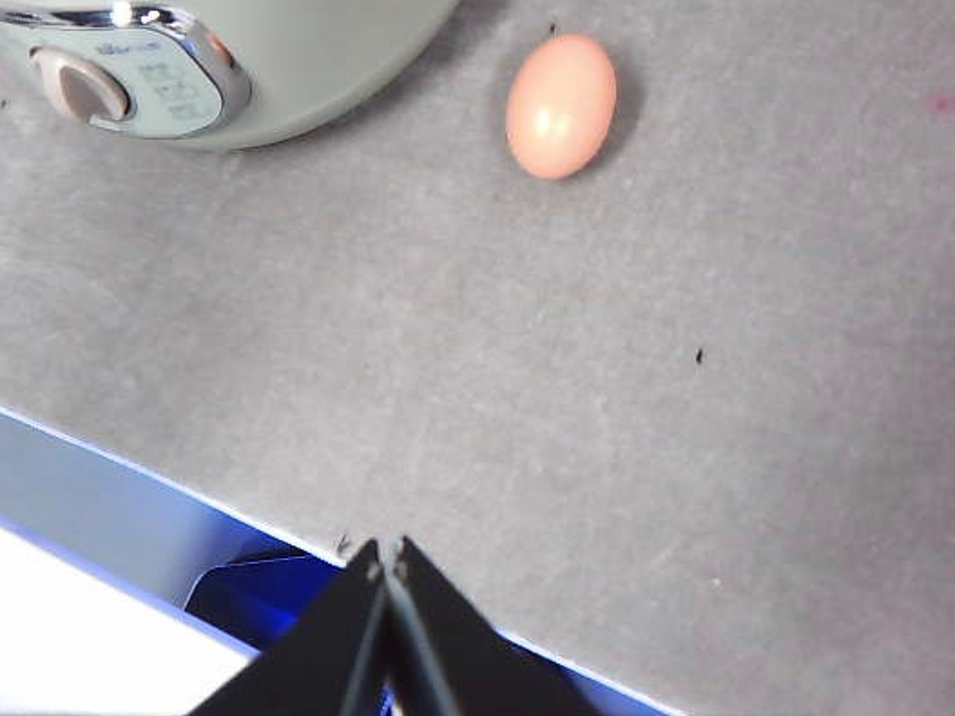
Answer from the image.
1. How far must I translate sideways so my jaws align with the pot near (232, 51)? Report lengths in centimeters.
5.9cm to the left
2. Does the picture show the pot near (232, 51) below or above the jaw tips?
Above
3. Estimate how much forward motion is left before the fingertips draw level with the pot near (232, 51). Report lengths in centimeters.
Approximately 22.3cm
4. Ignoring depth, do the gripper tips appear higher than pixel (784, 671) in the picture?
Yes
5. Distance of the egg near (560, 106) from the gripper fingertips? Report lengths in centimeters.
Approximately 24.4cm
